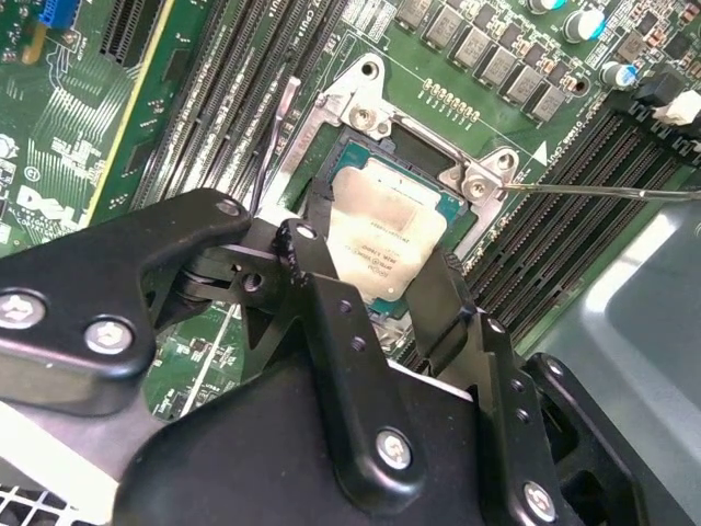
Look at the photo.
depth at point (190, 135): 6 inches
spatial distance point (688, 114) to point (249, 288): 5 inches
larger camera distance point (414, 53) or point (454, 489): point (414, 53)
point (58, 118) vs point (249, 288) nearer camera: point (249, 288)
